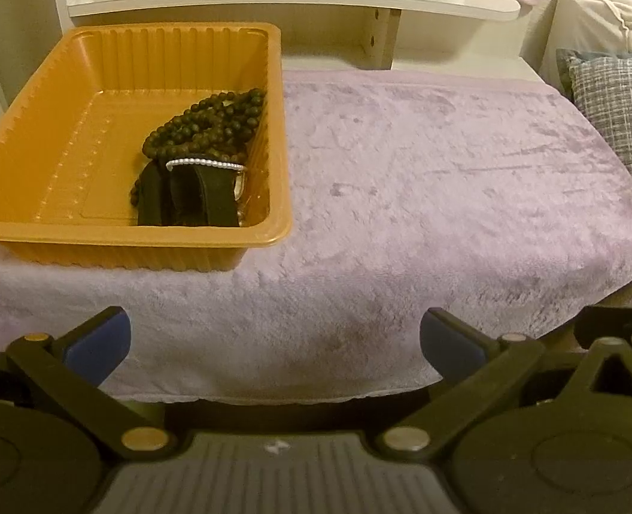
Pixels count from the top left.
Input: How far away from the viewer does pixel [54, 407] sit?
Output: The depth is 0.066 metres.
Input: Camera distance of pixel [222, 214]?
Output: That's 0.261 metres.
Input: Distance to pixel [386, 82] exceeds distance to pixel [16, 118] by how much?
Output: 0.174 metres more distance.
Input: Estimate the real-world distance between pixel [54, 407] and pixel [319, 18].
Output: I get 0.504 metres.
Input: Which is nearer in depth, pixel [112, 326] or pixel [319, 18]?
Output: Pixel [112, 326] is in front.
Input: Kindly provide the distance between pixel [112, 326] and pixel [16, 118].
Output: Just about 0.242 metres.
